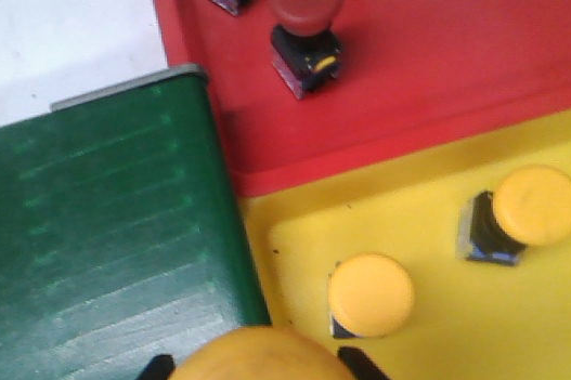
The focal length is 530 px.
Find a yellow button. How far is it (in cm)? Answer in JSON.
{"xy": [539, 205], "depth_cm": 23.6}
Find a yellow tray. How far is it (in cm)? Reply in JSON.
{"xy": [497, 351], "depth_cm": 29.4}
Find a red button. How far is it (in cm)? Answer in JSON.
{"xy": [302, 16], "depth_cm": 26.8}
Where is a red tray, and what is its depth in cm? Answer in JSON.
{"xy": [444, 70], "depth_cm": 33.3}
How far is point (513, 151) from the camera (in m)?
0.311
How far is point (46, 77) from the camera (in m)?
0.360
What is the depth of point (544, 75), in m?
0.328
